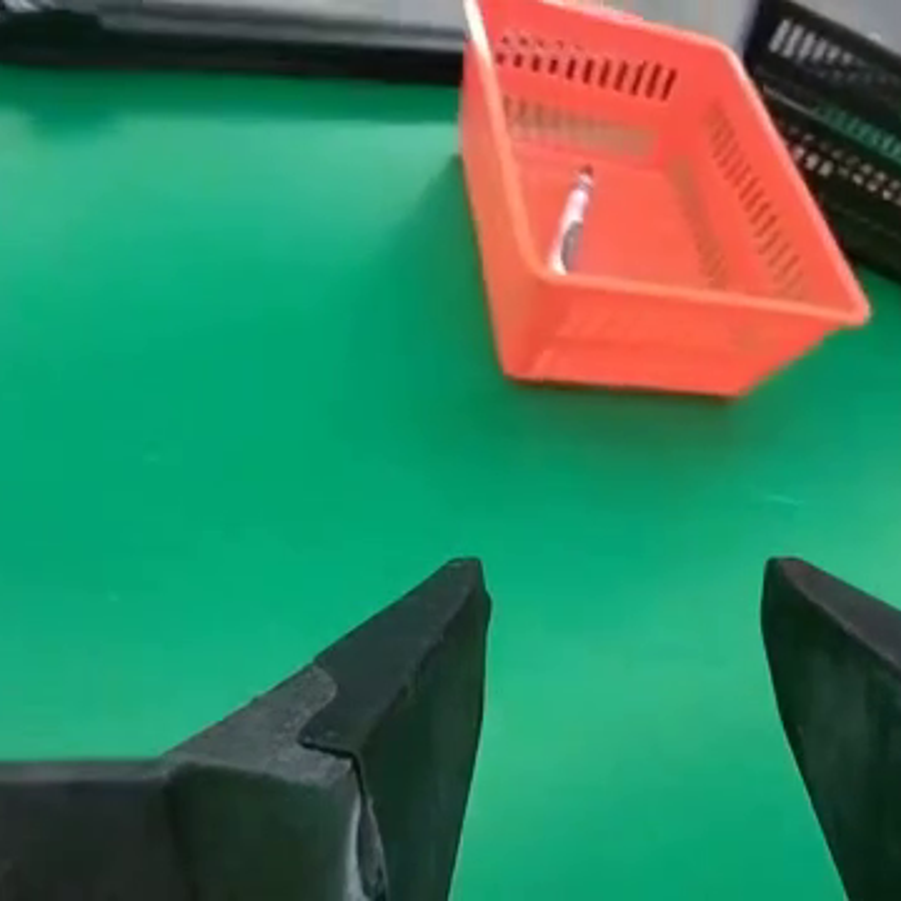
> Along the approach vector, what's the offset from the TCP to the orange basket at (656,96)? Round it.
26 cm
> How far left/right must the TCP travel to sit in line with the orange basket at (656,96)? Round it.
right 3 cm
